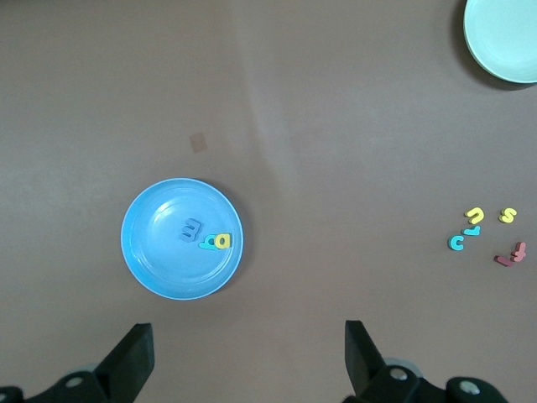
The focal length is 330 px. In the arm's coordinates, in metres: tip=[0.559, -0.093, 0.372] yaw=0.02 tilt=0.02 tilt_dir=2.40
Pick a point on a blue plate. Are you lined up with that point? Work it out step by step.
Blue plate: pixel (181, 230)
Going straight down, the gripper lands at: (269, 226)
Gap right in the image ≈ -0.145 m
Gap up in the image ≈ -0.004 m
Image right, in the arm's axes = (cos(yaw), sin(yaw)) = (cos(0.02), sin(0.02)) = (1.000, 0.020)
Image up, in the arm's axes = (-sin(yaw), cos(yaw)) = (-0.020, 1.000)
Move = gap right × image right + gap up × image up = -0.145 × (1.000, 0.020) + (-0.004) × (-0.020, 1.000) = (-0.145, -0.007) m
New position = tip + move = (0.559, -0.093) + (-0.145, -0.007) = (0.414, -0.100) m
Distance to move = √((-0.145)² + (-0.007)²) = 0.145 m
Lined up (within 0.02 m)? 0.145 ≥ 0.02, so no
